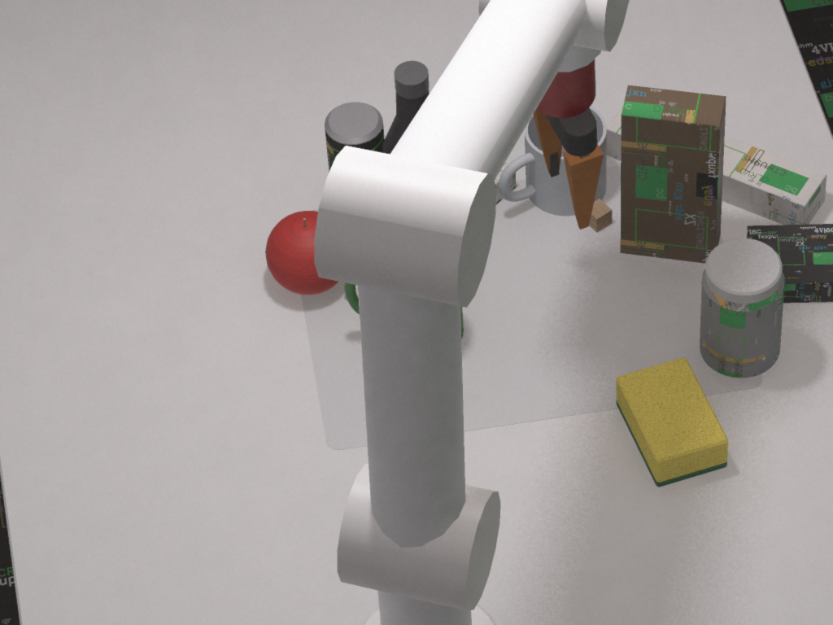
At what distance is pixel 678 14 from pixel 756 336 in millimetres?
474

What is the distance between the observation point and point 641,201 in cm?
284.9

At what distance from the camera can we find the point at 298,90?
306.5 cm

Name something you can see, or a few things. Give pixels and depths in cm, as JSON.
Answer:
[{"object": "jar", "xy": [742, 308], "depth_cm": 273.0}, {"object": "sponge", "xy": [671, 421], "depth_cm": 273.0}]

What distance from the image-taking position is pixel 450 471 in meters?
2.376

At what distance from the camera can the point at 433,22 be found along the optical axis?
311.8 centimetres

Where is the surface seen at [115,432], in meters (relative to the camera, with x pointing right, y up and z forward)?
(-0.268, -0.107, 2.800)

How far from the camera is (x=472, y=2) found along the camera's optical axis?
10.284 feet

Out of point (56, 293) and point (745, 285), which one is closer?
point (745, 285)

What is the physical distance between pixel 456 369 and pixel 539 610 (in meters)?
0.411

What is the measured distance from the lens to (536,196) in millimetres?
2941

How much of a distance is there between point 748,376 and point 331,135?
0.432 meters

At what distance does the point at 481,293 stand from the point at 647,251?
158mm

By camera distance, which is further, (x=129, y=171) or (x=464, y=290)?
(x=129, y=171)

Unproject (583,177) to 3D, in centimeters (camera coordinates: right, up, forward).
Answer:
(14.3, 11.5, 269.7)

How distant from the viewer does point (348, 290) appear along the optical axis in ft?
9.212

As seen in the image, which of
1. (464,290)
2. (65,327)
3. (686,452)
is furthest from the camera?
(65,327)

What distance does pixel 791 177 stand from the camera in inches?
114.61
